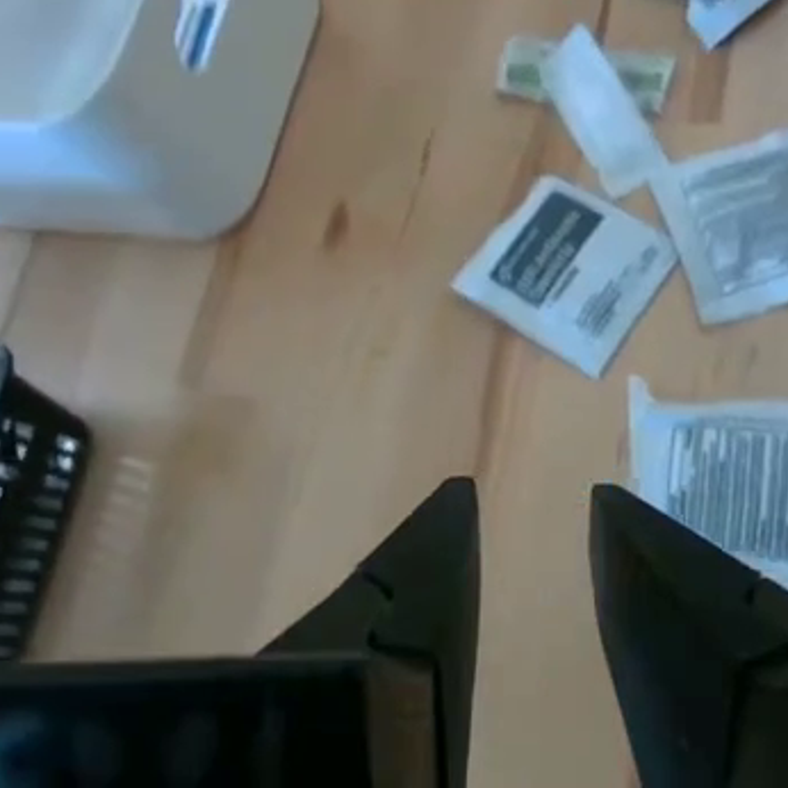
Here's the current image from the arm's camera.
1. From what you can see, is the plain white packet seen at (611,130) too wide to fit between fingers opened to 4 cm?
No
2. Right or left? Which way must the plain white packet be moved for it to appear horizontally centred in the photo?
left
